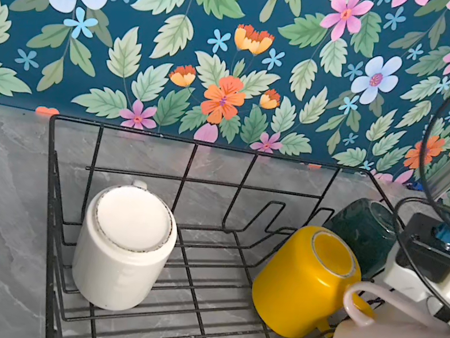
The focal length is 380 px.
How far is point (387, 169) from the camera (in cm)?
84.2
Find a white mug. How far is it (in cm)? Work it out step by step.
Location: (130, 230)
Edges: (82, 225), (163, 266)
Apparent size = sqrt((163 - 82)^2 + (266 - 225)^2) = 91 px
True size: about 7.6 cm
Depth = focal length * true size / apparent size = 380 * 7.6 / 91 = 31.7 cm
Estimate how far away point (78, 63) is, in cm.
51.6
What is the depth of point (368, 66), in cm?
63.3
